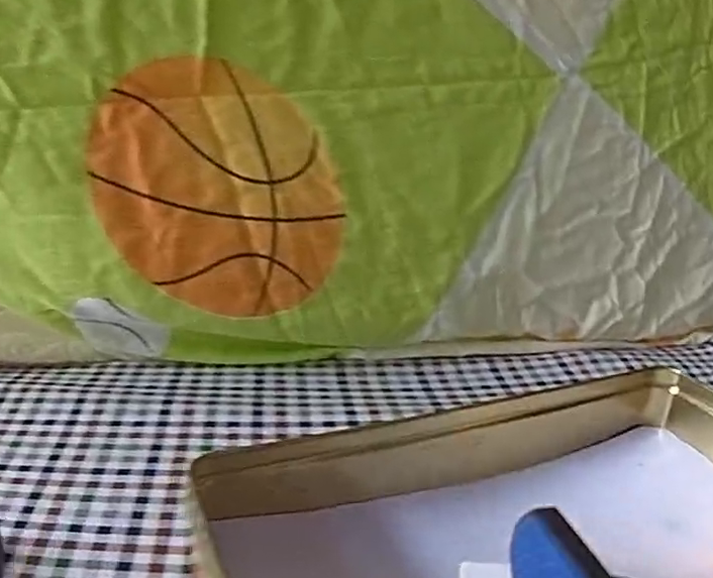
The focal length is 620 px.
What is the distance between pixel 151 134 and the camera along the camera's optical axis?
0.339 meters

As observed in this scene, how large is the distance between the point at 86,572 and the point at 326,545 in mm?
103

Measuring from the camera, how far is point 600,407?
12.90 inches

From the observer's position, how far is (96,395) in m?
0.364

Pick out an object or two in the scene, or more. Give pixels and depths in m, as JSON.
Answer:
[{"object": "gold metal tin", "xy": [232, 466], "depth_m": 0.236}]

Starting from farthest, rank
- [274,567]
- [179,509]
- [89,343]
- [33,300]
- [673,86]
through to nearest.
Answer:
[673,86], [89,343], [33,300], [179,509], [274,567]

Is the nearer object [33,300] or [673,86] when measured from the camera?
[33,300]

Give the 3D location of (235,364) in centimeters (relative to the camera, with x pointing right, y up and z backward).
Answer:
(-8.5, -5.4, -43.0)

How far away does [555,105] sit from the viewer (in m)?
0.404

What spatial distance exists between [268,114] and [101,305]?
159 mm

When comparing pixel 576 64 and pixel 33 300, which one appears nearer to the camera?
pixel 33 300

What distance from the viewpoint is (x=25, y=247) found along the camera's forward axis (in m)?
0.340

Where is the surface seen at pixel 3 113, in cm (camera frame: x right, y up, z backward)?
(-20.2, 10.8, -31.0)

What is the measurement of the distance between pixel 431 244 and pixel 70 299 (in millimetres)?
238

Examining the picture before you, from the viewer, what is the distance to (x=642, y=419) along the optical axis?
34.8 centimetres

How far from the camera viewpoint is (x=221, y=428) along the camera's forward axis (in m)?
0.345

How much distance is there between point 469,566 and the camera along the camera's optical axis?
0.205 metres

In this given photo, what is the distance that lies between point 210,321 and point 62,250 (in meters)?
0.105
